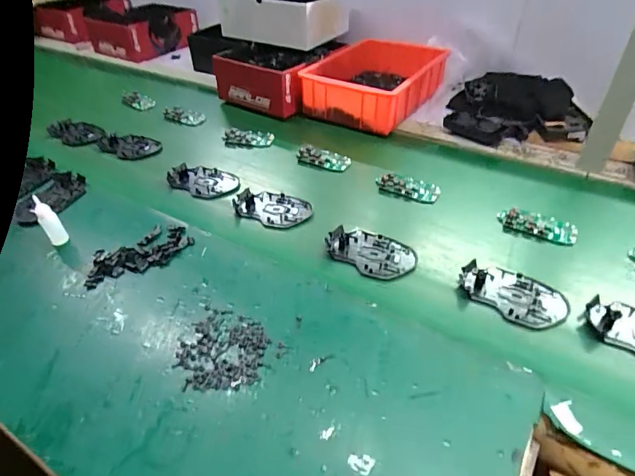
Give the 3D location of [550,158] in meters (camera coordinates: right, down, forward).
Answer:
(0.395, -0.135, 0.716)

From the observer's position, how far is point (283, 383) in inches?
16.42

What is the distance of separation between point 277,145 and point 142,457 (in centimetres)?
56.0

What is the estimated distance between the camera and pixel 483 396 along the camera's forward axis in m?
0.40

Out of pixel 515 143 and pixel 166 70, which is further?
pixel 166 70

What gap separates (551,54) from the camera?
1140 mm

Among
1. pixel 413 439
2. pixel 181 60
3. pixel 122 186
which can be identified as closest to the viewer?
pixel 413 439

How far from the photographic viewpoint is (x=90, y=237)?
0.59 m

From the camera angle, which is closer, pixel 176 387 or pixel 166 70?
pixel 176 387

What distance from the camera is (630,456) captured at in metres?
0.35

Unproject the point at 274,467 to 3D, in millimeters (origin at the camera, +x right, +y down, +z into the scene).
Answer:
(-36, 195, 359)

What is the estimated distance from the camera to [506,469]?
0.35 metres

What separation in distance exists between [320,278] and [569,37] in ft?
3.34

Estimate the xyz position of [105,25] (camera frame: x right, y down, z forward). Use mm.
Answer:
(-573, -575, 1145)

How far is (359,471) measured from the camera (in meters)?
0.36

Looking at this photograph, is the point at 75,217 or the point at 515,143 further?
the point at 515,143

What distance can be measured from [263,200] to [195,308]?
0.23 metres

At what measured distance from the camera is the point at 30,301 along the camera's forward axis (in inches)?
21.01

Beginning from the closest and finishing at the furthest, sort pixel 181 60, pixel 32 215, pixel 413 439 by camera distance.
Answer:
pixel 413 439 < pixel 32 215 < pixel 181 60

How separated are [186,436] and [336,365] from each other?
0.507ft

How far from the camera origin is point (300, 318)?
467mm

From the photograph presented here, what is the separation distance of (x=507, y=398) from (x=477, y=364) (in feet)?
0.14

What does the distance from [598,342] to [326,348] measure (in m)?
0.29
